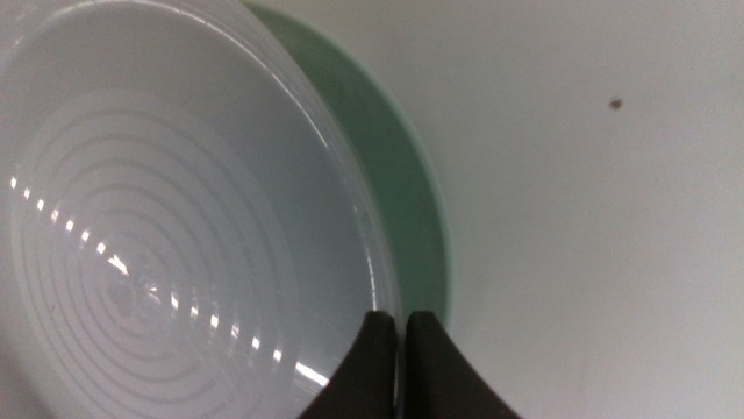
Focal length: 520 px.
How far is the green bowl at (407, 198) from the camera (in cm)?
18.1
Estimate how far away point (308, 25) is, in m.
0.186
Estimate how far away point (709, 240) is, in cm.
14.8
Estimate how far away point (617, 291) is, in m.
0.159
